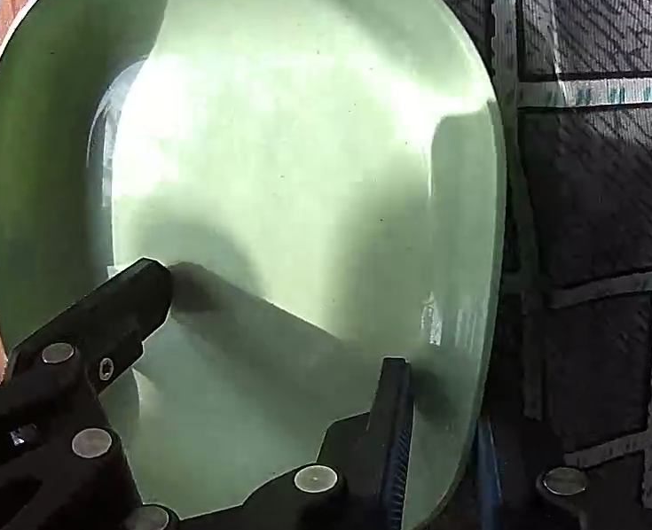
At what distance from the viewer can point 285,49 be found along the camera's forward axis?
0.395 feet

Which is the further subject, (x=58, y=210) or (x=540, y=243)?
(x=58, y=210)

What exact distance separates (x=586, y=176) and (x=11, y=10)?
17.9cm

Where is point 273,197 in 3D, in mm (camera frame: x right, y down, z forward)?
(-13, -16, 131)

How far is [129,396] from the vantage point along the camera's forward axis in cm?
15.8

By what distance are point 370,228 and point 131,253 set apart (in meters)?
0.07

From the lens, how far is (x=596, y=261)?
0.11 meters

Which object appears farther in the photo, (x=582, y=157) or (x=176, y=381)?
(x=176, y=381)

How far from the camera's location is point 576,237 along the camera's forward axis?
4.24 inches

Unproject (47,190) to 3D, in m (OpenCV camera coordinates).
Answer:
(-0.087, -0.021, 0.152)

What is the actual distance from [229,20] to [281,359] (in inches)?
3.35

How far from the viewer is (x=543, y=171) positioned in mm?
107

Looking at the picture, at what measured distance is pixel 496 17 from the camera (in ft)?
0.33

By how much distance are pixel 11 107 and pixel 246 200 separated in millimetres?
80

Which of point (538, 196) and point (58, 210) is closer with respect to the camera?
point (538, 196)

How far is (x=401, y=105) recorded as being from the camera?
11.3 cm

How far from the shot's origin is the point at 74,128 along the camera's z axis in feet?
0.49

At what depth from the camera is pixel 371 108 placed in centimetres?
11.6

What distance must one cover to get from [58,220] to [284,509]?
122mm

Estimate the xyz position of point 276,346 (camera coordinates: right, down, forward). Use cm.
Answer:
(-1.3, 2.1, 14.0)
